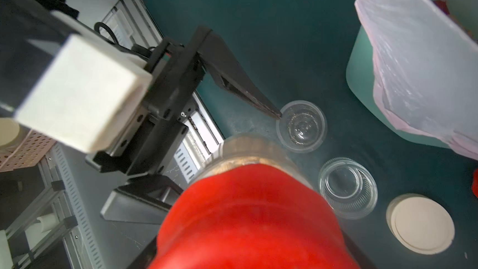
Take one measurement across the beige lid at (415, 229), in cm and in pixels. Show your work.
Actual size ≈ 7.9 cm
Edge pixels: (406, 247), (433, 200)
Size in the image = sqrt((433 - 406)^2 + (247 - 200)^2) = 54 px
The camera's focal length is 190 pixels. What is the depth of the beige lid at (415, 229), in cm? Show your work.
Distance from the camera = focal length * actual size / size in the image = 190 * 7.9 / 54 = 27.8 cm
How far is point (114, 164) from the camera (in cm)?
12.2
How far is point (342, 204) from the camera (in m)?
0.337
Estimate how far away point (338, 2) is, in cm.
36.5
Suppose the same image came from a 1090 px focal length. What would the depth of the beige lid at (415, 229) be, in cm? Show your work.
Distance from the camera = focal length * actual size / size in the image = 1090 * 7.9 / 54 = 159.5 cm
